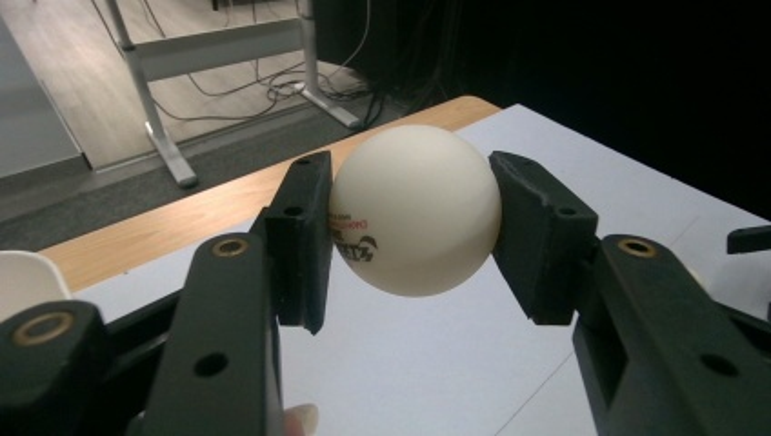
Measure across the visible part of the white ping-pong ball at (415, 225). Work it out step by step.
Physical span ≈ 4.5 cm
Edge pixels: (415, 126), (415, 295)
Apparent span = 295 - 126 = 169 px
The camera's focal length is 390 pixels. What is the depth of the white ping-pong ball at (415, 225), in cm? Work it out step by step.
Distance = focal length * physical span / apparent span = 390 * 4.5 / 169 = 10.4 cm
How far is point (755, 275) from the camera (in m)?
0.40
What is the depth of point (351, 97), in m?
2.10
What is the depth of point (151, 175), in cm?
149.3
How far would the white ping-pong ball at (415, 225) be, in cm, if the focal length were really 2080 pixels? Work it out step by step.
Distance = focal length * physical span / apparent span = 2080 * 4.5 / 169 = 55.4 cm
